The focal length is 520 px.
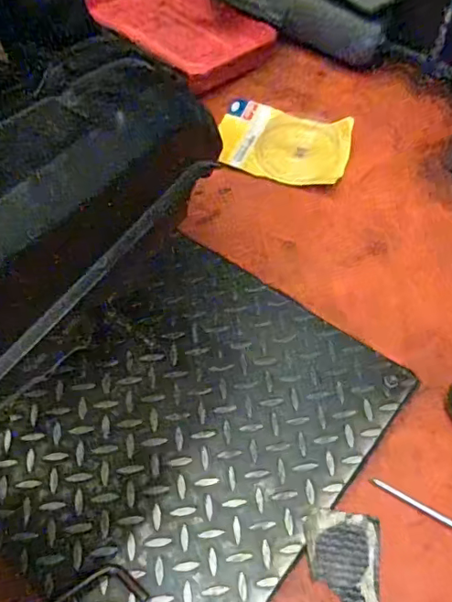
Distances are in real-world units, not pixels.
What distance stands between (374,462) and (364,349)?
6.43 inches

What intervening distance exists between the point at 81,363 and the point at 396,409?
428mm

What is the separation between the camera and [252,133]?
0.969m

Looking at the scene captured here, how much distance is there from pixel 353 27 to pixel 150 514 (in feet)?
3.293

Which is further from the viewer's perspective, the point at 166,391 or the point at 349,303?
the point at 349,303

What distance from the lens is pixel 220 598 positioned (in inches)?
20.94

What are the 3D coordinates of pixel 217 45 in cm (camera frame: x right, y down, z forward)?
(-2.0, -50.4, 114.5)

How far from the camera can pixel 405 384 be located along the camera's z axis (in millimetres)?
693

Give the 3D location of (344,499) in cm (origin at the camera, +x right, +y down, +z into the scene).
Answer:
(14.3, 24.1, 60.2)

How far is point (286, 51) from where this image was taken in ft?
3.728

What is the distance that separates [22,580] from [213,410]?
29.8 centimetres

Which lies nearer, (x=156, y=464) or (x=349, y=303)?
(x=156, y=464)

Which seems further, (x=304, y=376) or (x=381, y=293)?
(x=381, y=293)

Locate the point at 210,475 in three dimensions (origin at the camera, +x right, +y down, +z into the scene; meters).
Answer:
(-0.019, 0.215, 0.611)

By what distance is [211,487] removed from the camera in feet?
1.972

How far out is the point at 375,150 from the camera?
96.3cm

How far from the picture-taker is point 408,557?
56.7 centimetres

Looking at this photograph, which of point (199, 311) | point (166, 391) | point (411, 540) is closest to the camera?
point (411, 540)

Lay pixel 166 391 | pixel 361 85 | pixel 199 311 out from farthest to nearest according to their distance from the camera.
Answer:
pixel 361 85, pixel 199 311, pixel 166 391

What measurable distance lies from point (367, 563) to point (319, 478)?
0.108 m

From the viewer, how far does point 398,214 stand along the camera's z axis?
2.917ft

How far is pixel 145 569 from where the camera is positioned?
21.42 inches

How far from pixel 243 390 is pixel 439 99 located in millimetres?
754
